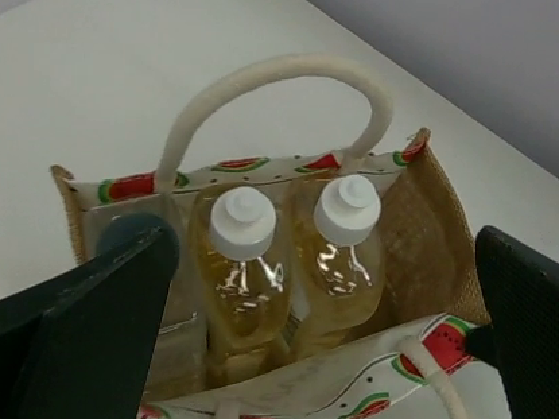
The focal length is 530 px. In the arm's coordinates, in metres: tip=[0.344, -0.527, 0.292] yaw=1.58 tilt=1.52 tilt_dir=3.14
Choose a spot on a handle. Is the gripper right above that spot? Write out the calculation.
Handle: at (268, 73)
Where the gripper would land: (265, 393)
Offset right in the picture ≈ -0.018 m
Offset up in the picture ≈ 0.071 m
Picture right, in the arm's axes = (cos(yaw), sin(yaw)) = (cos(1.58), sin(1.58)) = (-0.009, 1.000)
Picture up, in the arm's axes = (-sin(yaw), cos(yaw)) = (-1.000, -0.009)
Move = offset right × picture right + offset up × picture up = -0.018 × (-0.009, 1.000) + 0.071 × (-1.000, -0.009) = (-0.071, -0.019) m
Goal = tip + move = (0.344, -0.527) + (-0.071, -0.019) = (0.273, -0.546) m
Length of the move = √((-0.071)² + (-0.019)²) = 0.073 m
Lined up (within 0.02 m)? 0.073 ≥ 0.02, so no
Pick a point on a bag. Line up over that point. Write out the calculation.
Bag: at (435, 232)
Where the gripper would land: (265, 393)
Offset right in the picture ≈ 0.098 m
Offset up in the picture ≈ 0.094 m
Picture right, in the arm's axes = (cos(yaw), sin(yaw)) = (cos(1.58), sin(1.58)) = (-0.009, 1.000)
Picture up, in the arm's axes = (-sin(yaw), cos(yaw)) = (-1.000, -0.009)
Move = offset right × picture right + offset up × picture up = 0.098 × (-0.009, 1.000) + 0.094 × (-1.000, -0.009) = (-0.095, 0.097) m
Goal = tip + move = (0.344, -0.527) + (-0.095, 0.097) = (0.249, -0.430) m
Length of the move = √((-0.095)² + 0.097²) = 0.136 m
Lined up before the move (within 0.02 m)? 0.136 ≥ 0.02, so no
